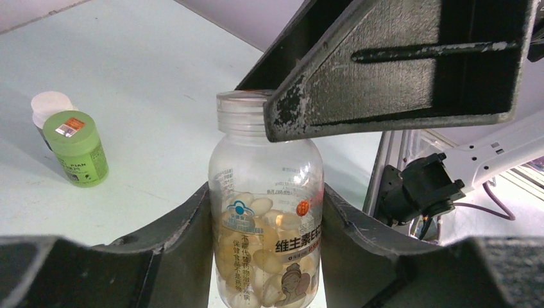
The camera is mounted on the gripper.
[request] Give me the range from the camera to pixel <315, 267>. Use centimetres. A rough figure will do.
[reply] 12 cm.
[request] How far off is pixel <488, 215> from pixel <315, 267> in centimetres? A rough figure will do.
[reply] 69 cm.
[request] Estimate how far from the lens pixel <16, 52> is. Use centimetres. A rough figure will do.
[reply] 46 cm.
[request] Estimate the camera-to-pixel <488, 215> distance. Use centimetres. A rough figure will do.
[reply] 62 cm.
